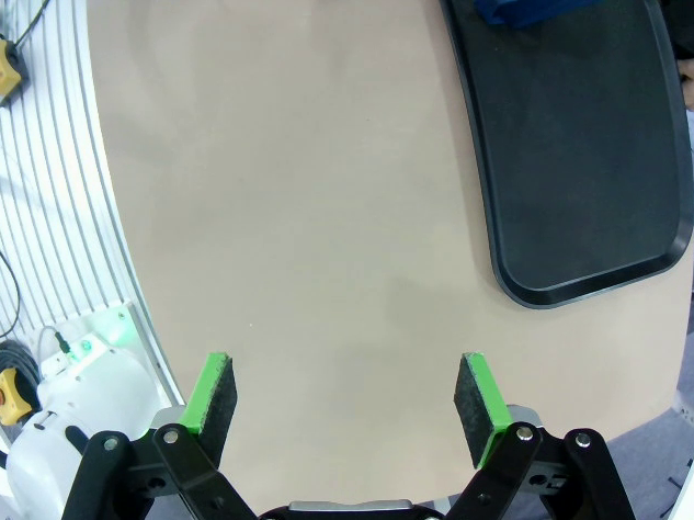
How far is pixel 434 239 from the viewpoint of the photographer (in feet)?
1.093

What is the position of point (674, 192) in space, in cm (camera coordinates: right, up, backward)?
(35.3, 7.6, -32.0)

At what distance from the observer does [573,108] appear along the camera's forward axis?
11.86 inches

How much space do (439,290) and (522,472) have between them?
275 millimetres

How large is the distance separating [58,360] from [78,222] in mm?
211

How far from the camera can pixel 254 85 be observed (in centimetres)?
29.8

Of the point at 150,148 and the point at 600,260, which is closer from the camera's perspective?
the point at 150,148

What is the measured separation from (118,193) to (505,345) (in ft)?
1.282

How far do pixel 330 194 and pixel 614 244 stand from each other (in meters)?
0.282

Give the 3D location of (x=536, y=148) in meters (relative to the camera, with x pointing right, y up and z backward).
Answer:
(0.165, 0.098, -0.311)

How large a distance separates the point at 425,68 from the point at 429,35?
0.099ft

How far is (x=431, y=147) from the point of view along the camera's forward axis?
1.028ft

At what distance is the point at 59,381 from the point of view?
0.414m

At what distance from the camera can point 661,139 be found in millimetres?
306

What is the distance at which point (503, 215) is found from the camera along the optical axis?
0.325 metres

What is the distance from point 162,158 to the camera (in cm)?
31.0

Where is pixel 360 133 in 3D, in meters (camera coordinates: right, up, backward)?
(0.011, 0.102, -0.310)

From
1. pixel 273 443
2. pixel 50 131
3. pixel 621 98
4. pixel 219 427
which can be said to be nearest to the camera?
pixel 219 427

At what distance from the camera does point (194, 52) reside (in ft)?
0.944

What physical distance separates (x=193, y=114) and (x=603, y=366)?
1.606 ft

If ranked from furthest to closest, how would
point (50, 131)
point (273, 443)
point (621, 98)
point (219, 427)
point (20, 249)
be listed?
point (20, 249) > point (50, 131) > point (273, 443) > point (621, 98) > point (219, 427)

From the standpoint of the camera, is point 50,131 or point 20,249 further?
point 20,249

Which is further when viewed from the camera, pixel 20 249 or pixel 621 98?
pixel 20 249
